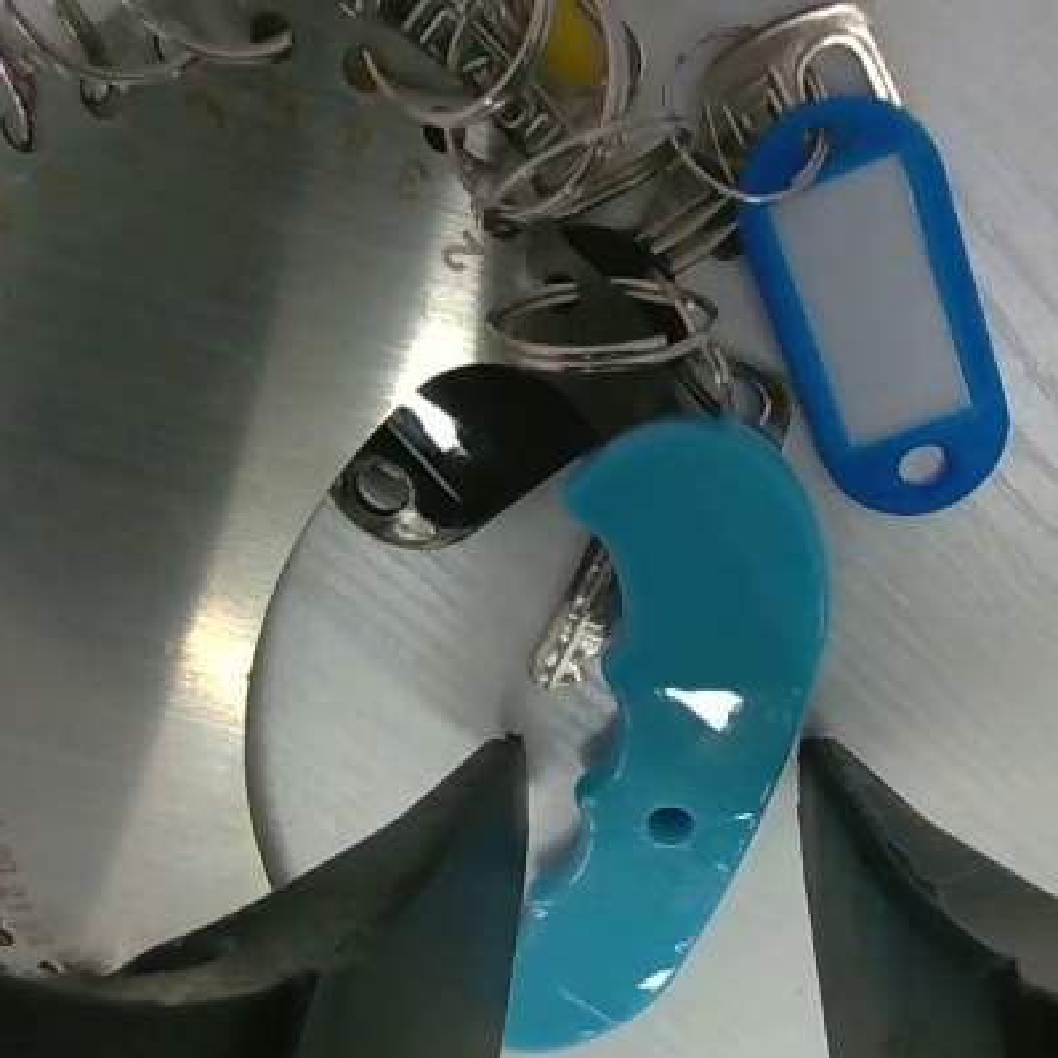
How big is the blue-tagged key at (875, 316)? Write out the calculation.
True size ≈ 4.7 cm
Edge pixels: (814, 101), (931, 510)
Apparent size = √((931 - 814)² + (510 - 101)²) = 425 px
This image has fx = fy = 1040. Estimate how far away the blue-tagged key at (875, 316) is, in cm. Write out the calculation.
Distance = focal length · true size / apparent size = 1040 · 4.7 / 425 = 11.5 cm
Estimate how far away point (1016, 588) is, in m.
0.138
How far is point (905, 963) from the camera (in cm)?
8.6
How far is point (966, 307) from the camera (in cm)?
11.4
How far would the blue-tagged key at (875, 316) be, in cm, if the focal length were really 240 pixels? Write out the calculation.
Distance = focal length · true size / apparent size = 240 · 4.7 / 425 = 2.7 cm
